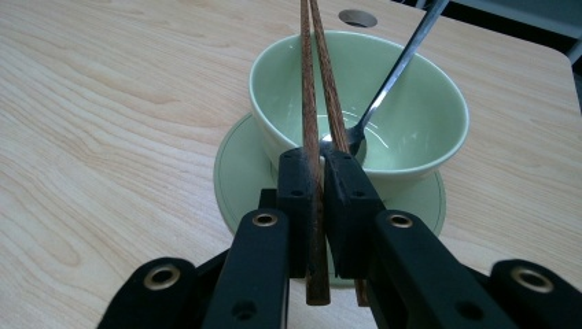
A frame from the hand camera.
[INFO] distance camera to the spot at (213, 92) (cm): 25.9
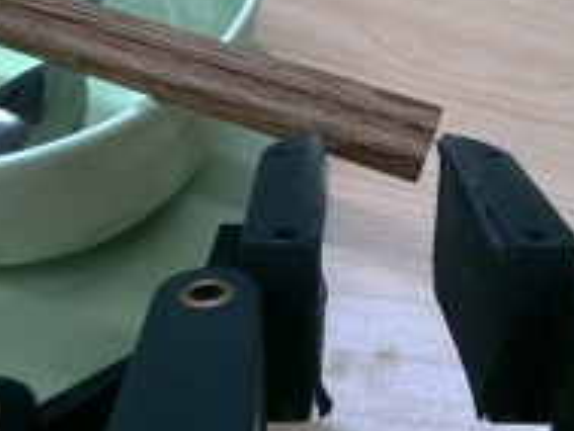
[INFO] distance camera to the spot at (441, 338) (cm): 16.7
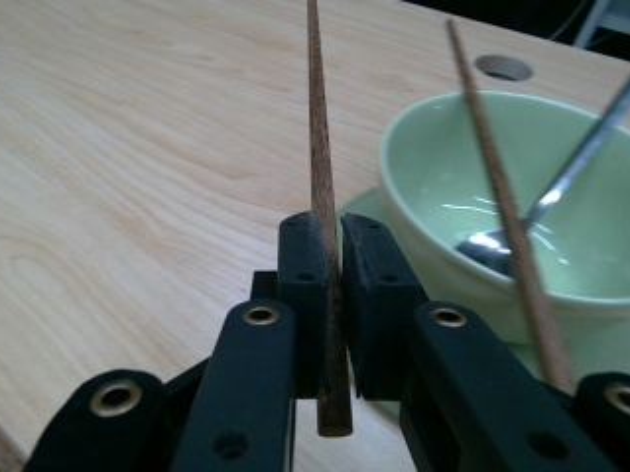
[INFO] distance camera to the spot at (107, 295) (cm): 20.1
